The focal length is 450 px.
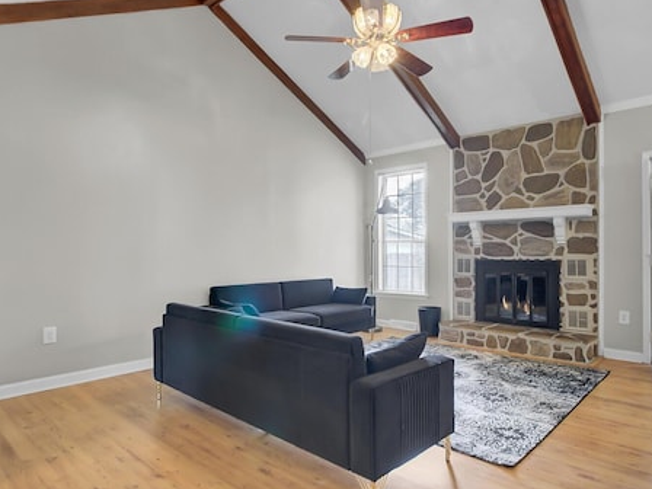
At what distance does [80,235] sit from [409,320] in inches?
175

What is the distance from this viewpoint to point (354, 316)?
5.56m

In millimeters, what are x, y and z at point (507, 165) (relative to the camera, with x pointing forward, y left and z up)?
(5678, -2246, 977)

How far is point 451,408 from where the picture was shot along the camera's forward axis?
8.43 feet

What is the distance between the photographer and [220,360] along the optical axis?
302 cm

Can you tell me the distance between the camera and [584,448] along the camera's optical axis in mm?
2712

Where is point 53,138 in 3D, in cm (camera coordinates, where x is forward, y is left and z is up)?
(406, 242, 93)

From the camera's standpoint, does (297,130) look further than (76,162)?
Yes

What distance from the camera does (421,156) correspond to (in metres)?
6.51

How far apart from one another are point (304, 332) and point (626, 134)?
4.37m

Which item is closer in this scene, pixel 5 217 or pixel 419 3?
pixel 5 217

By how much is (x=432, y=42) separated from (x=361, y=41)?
191 cm

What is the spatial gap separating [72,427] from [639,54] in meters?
5.71

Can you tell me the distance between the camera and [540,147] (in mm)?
5400

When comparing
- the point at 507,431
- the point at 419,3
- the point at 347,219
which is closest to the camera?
the point at 507,431

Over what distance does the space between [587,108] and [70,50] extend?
16.7ft

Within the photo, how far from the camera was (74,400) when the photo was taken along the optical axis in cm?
364

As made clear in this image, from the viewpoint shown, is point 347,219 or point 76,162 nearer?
point 76,162

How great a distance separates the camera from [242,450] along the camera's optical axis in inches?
108

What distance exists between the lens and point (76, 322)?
4.14m

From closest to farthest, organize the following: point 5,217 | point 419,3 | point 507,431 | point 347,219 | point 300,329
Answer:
1. point 300,329
2. point 507,431
3. point 5,217
4. point 419,3
5. point 347,219

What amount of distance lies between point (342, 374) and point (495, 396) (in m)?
2.01

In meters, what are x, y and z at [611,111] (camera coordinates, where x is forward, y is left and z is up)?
(4.91, -3.05, 1.41)
